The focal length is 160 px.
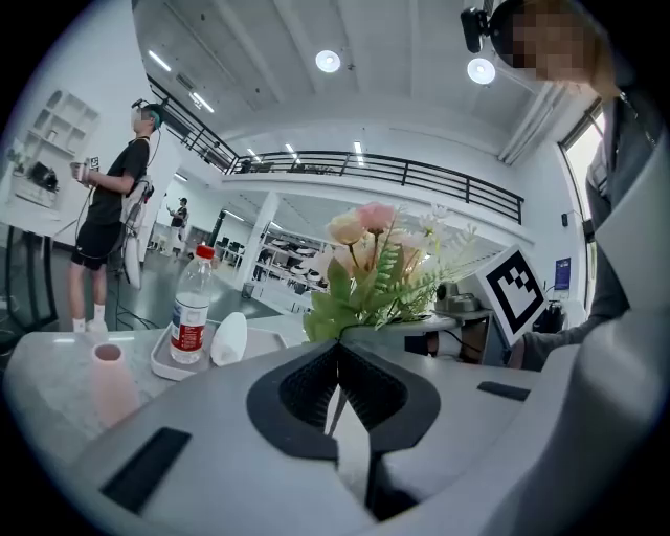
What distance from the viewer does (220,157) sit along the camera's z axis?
393.5 centimetres

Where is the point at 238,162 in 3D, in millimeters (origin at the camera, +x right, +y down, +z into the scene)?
(-3399, -3536, 4404)

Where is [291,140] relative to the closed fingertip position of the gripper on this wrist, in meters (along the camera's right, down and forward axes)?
(-1.903, -5.305, 5.451)

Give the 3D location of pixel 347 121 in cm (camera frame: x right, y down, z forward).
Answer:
(31.4, -422.0, 372.6)

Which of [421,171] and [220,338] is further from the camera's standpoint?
[421,171]

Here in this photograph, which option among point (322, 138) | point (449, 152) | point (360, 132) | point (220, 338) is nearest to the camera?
point (220, 338)

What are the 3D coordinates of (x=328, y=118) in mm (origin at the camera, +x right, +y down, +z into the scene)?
(-250, -4479, 3826)

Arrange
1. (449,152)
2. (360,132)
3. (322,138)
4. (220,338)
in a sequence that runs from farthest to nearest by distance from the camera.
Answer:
(322,138)
(360,132)
(449,152)
(220,338)

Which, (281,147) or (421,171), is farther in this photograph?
(281,147)

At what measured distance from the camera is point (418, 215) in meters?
2.438

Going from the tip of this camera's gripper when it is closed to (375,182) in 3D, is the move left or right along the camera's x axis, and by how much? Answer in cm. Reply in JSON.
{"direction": "right", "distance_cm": 71.1}

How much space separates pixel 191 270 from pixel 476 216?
3403 mm

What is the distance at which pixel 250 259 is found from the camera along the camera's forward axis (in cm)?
321.0

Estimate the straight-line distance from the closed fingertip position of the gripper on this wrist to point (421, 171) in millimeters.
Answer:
3791

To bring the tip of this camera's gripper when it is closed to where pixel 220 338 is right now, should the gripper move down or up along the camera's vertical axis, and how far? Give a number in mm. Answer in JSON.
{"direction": "down", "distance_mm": 105}

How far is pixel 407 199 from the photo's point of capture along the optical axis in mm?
2550

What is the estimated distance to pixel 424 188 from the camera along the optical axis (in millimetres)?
2728

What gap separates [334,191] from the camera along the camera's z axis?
296.2 centimetres

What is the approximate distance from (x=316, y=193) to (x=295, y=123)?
3616 mm

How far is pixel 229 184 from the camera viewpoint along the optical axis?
3.974 m

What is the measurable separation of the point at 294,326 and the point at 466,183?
385.8 cm

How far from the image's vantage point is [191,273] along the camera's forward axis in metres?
0.217

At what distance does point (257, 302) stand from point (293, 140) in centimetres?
644.4

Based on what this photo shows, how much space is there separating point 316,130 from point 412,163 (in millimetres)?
4246

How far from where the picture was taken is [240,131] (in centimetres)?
480.7

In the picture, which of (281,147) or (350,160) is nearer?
(350,160)

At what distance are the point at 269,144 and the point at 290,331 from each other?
837.0cm
